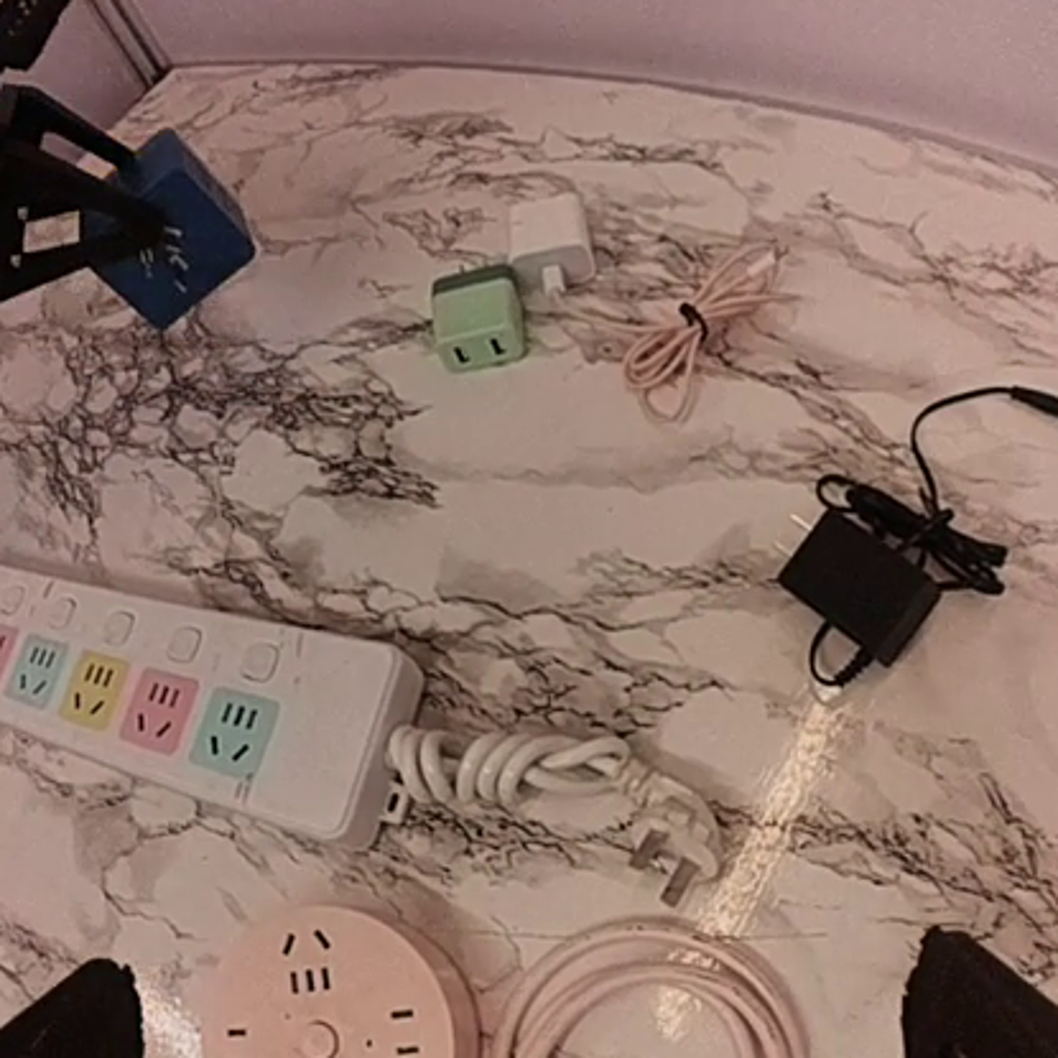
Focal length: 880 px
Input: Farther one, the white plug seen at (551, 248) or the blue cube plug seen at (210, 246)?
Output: the white plug
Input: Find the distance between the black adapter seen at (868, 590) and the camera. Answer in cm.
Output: 29.0 cm
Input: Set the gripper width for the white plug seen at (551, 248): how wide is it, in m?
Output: 0.039 m
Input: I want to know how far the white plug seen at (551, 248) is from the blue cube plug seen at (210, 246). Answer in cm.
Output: 16.5 cm
